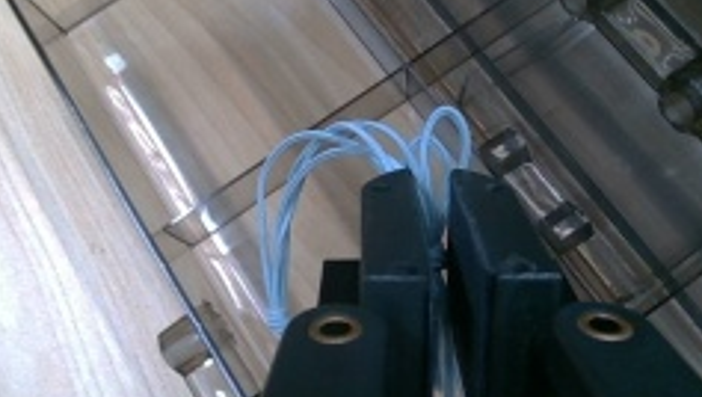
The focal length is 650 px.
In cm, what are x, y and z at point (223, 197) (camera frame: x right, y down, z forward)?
(-3.6, -0.1, 18.6)

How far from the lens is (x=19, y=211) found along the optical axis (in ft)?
0.605

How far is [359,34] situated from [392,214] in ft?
0.415

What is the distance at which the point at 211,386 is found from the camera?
168 mm

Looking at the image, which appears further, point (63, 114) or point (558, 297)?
point (63, 114)

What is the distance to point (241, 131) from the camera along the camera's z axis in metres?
0.193

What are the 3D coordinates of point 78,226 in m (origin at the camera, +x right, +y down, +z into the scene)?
(-0.076, 0.008, 0.183)

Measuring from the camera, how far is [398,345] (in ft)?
0.246

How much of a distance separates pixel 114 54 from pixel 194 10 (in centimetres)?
2.9

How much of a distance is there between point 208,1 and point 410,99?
74mm

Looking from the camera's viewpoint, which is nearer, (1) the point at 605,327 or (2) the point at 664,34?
(1) the point at 605,327

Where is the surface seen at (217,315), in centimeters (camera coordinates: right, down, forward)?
(-3.5, 3.1, 17.4)

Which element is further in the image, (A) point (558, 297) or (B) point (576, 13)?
(B) point (576, 13)

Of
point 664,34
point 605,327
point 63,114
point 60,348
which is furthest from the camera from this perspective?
point 63,114

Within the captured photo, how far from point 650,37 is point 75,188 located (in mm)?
155

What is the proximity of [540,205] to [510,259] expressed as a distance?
0.329 feet

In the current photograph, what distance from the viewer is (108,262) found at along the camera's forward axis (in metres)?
0.180

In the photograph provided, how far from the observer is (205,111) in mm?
195

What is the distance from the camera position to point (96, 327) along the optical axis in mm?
173

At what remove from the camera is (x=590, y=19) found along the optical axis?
107 mm

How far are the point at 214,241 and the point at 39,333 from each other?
0.165ft

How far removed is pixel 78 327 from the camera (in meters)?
0.174

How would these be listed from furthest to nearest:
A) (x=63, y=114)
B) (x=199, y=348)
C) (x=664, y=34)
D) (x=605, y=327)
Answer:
1. (x=63, y=114)
2. (x=199, y=348)
3. (x=664, y=34)
4. (x=605, y=327)
